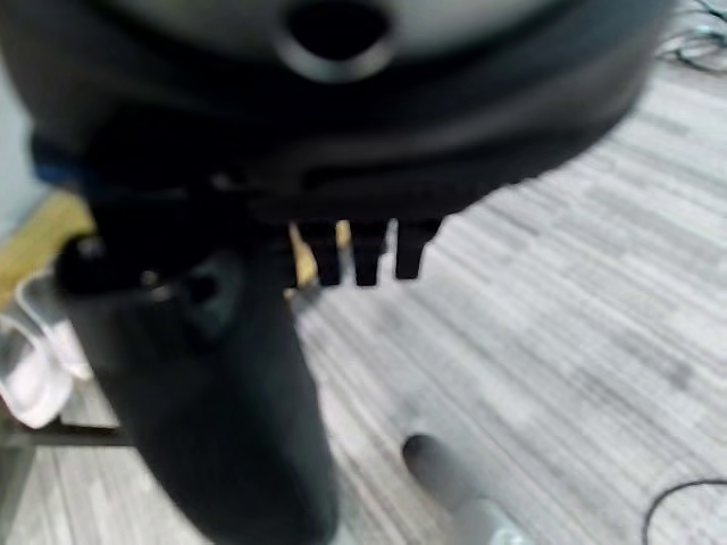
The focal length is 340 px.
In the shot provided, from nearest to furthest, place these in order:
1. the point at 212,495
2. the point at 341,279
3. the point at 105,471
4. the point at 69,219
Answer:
1. the point at 212,495
2. the point at 341,279
3. the point at 69,219
4. the point at 105,471

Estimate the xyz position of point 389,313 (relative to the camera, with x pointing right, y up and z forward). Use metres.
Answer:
(0.048, -0.056, 0.611)

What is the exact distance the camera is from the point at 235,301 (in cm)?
6.4

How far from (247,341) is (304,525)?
6.0cm

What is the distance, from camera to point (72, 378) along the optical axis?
0.43m

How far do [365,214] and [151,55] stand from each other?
0.137ft

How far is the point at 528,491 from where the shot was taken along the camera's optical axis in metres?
0.45

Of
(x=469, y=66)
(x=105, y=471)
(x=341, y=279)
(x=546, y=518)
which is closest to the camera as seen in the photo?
(x=469, y=66)

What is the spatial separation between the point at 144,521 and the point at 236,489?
759 millimetres

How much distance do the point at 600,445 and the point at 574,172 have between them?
0.44m

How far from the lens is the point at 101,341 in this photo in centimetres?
5.8

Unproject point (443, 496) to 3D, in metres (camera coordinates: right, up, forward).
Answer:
(0.108, -0.285, 0.455)

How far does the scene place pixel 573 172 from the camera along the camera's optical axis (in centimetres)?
60.0

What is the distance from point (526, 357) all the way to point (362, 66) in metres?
0.54

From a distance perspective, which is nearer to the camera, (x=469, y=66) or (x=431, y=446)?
(x=469, y=66)

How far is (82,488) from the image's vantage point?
2.275ft

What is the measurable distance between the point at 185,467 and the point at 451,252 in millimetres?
589

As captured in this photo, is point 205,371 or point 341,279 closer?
point 205,371

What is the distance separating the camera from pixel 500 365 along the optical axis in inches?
20.34

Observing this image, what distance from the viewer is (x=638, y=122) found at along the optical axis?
0.59 m

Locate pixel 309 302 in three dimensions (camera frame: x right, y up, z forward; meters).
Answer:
(-0.105, -0.040, 0.680)

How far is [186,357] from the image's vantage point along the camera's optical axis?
2.38 inches

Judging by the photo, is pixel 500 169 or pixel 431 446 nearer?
pixel 500 169
